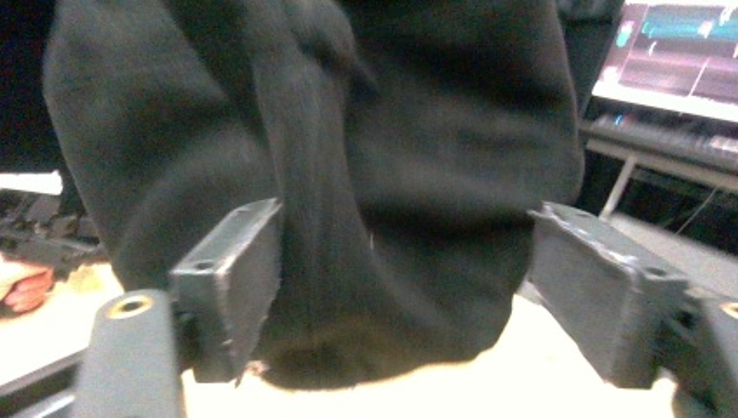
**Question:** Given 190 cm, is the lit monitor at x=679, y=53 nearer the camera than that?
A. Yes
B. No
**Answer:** A

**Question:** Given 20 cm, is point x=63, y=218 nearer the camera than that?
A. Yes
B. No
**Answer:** B

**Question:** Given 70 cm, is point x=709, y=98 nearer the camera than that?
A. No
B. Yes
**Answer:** A

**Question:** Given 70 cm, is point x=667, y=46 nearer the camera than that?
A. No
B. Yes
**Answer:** A

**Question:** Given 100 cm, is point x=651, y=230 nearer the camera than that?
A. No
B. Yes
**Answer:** A

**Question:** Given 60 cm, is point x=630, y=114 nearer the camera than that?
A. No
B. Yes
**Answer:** A

